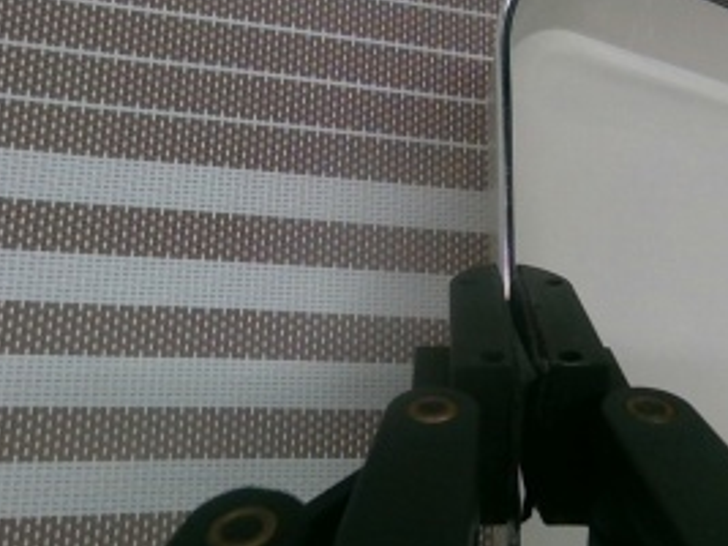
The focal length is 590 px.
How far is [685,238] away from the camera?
0.163 metres

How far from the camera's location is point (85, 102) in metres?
0.147

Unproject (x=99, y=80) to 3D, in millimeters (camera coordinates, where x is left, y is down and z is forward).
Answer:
(61, -45, 148)

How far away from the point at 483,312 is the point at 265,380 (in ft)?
0.225

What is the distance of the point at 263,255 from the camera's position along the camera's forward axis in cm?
14.6

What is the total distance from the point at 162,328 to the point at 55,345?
22mm

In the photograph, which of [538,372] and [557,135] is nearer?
[538,372]

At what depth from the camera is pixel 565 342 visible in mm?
80

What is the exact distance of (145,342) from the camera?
0.462ft

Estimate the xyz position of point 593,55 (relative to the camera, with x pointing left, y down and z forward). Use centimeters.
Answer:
(-6.8, -6.5, 16.9)

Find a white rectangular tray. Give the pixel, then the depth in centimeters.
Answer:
(718,263), 16.3 centimeters

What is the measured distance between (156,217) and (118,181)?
0.012 meters

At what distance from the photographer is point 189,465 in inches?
5.44

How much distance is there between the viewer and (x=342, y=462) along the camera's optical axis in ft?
0.463

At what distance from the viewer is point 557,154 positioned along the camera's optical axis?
0.532 feet

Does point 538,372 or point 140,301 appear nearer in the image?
point 538,372

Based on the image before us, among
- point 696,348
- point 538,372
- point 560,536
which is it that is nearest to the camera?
point 538,372

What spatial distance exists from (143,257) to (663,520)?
122mm
